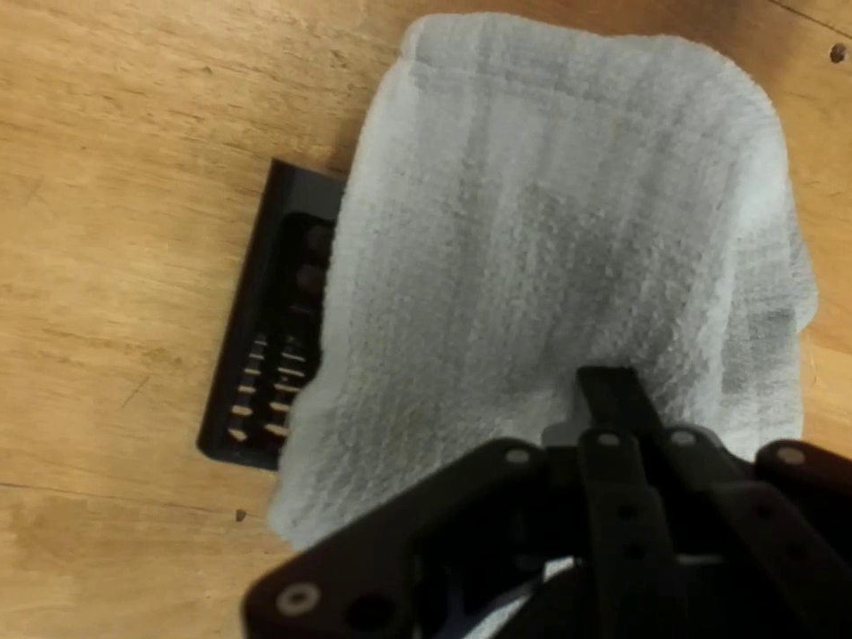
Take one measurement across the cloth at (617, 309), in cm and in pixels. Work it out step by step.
Real span ≈ 12.5 cm
Edges: (328, 272), (797, 333)
Apparent span = √((797 - 328)² + (333 - 272)²) = 473 px
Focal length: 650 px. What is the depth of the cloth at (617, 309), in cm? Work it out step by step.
Depth = focal length · real span / apparent span = 650 · 12.5 / 473 = 17.2 cm
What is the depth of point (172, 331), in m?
0.285
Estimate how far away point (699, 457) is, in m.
0.121
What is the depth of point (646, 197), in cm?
15.0
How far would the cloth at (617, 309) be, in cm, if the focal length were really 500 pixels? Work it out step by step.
Depth = focal length · real span / apparent span = 500 · 12.5 / 473 = 13.2 cm
